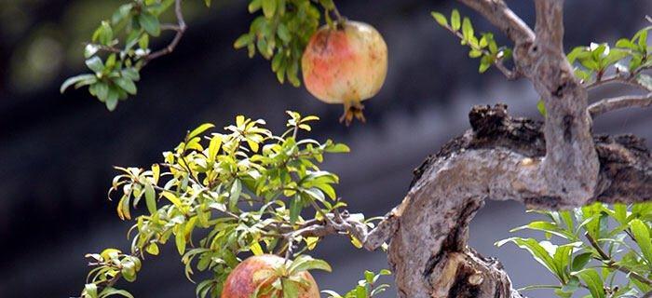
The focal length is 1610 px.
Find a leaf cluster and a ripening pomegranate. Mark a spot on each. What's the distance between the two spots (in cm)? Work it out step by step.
Leaf cluster: at (472, 41), depth ≈ 121.1 cm
Ripening pomegranate: at (346, 65), depth ≈ 125.6 cm
Difference in the image plane ≈ 9.6 cm
Depth difference = 125.6 − 121.1 = 4.5 cm
Straight-line distance = √(difference in the image plane² + depth difference²) = √(9.6² + 4.5²) = 10.6 cm
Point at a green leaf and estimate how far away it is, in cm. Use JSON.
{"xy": [534, 251], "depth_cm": 120.0}
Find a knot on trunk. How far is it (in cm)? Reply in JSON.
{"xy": [487, 119], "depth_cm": 110.4}
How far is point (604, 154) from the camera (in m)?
1.046
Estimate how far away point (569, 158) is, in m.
1.018
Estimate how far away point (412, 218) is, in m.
1.138
